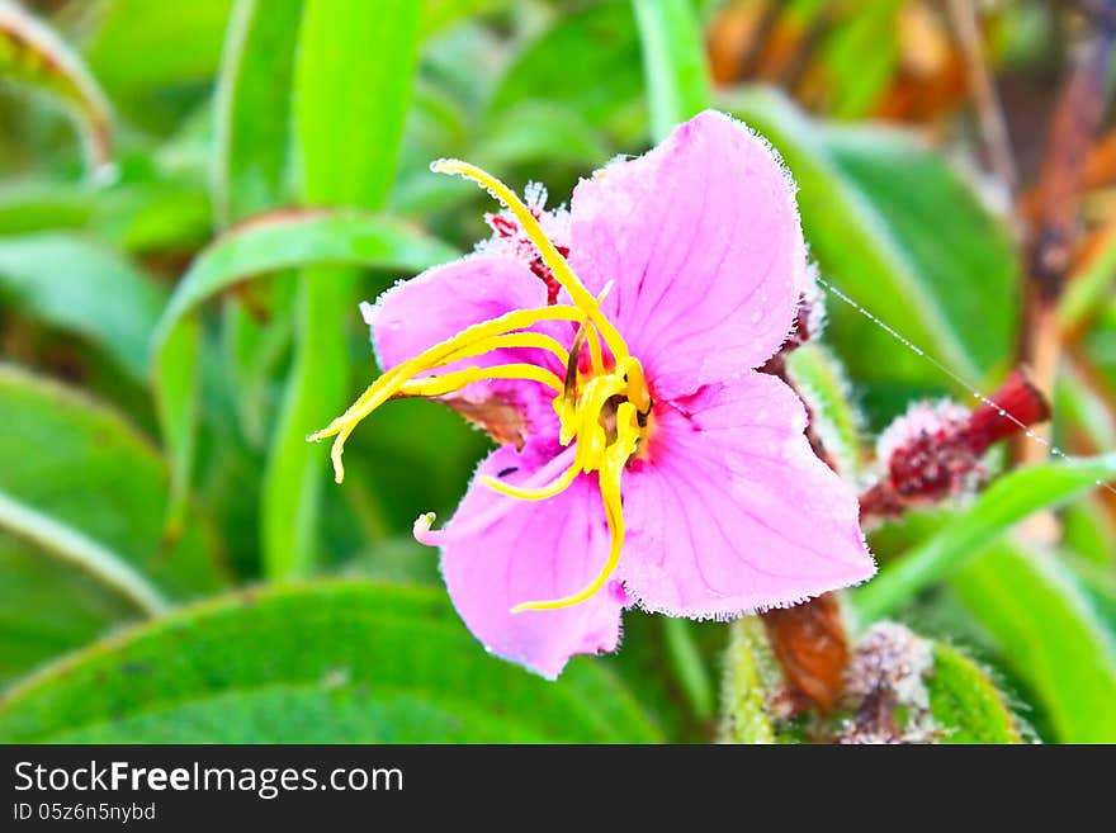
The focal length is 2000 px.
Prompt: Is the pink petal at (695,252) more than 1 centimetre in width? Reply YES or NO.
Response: YES

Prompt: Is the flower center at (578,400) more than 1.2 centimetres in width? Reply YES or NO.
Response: YES

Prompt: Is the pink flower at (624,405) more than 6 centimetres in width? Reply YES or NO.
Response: NO

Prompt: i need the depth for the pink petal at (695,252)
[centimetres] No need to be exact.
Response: The pink petal at (695,252) sits about 19 centimetres away.

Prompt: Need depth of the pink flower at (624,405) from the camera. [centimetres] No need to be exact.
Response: The pink flower at (624,405) sits about 19 centimetres away.

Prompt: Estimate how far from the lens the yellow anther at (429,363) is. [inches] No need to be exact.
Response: About 7 inches.

